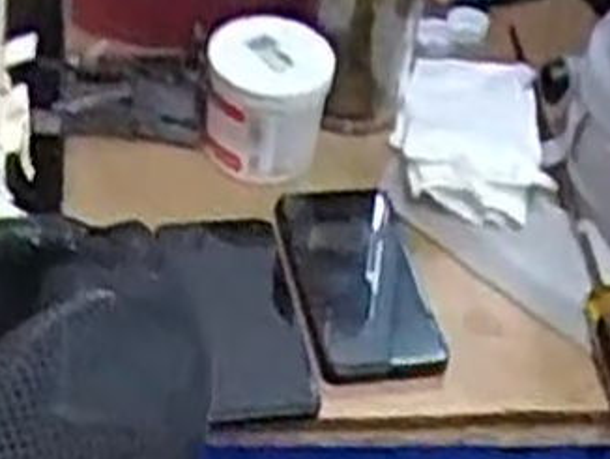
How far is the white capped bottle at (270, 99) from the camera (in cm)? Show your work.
Endpoints: (269, 14), (269, 185)
Real size ≈ 11.6 cm
Apparent size = 185 − 14 = 171 px
Focal length ≈ 1490 px
Distance = focal length × real size ÷ apparent size = 1490 × 11.6 ÷ 171 = 101.1 cm
